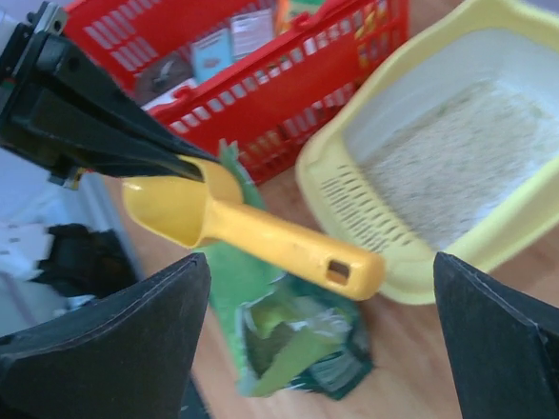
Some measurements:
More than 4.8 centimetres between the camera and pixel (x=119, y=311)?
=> Yes.
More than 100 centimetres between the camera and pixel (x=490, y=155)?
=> No.
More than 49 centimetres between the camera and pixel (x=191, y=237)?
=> No.
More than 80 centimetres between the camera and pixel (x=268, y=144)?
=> No.
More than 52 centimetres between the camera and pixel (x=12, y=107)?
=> No.
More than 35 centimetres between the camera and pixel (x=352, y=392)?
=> Yes.
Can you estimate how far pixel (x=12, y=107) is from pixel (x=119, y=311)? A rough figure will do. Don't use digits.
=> Seventeen centimetres.
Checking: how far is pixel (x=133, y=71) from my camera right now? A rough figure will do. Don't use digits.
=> Seventy-two centimetres.
